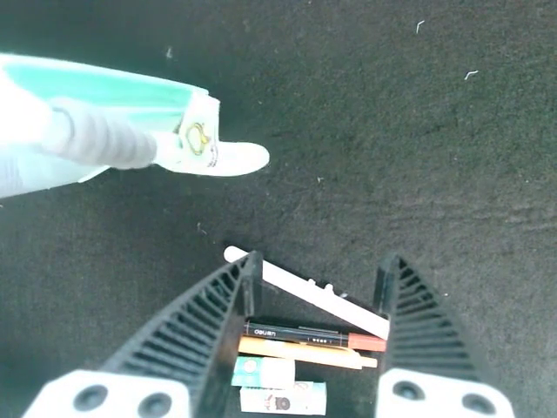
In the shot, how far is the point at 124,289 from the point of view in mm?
308

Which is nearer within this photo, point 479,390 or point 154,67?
point 479,390

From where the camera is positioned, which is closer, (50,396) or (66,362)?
(50,396)

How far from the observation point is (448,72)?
25.8cm

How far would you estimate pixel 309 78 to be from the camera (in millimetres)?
276

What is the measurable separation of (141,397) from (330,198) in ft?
0.711

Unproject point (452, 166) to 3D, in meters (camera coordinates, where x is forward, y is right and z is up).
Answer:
(0.261, 0.118, 0.024)

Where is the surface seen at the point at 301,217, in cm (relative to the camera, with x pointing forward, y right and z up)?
(28.2, 1.9, -1.0)

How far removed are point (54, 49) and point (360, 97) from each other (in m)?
0.234

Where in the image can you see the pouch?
(105, 99)

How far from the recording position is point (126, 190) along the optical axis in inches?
12.03

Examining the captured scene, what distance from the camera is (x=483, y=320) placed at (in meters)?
0.265

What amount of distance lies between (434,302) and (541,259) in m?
0.201

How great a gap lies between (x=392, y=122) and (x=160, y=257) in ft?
0.640

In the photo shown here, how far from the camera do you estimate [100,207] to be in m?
0.311

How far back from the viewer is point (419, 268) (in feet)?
0.889

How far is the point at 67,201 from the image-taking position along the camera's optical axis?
12.48 inches
